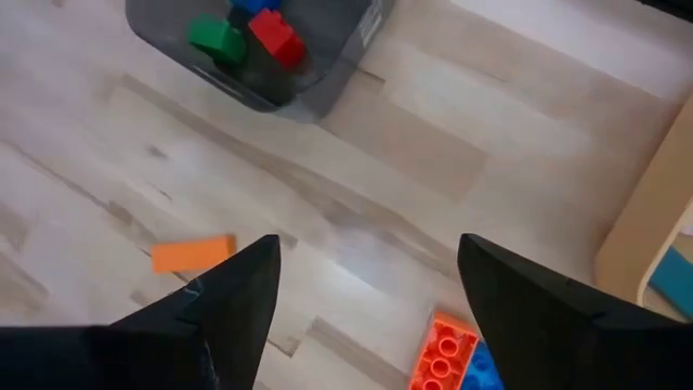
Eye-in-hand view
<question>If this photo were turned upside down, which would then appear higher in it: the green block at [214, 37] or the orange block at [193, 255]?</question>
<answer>the orange block</answer>
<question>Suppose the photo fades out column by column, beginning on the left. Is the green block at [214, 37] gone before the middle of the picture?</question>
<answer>yes</answer>
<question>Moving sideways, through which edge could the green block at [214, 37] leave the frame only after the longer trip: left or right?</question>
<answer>right</answer>
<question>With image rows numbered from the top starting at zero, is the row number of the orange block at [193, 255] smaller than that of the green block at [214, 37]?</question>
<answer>no</answer>
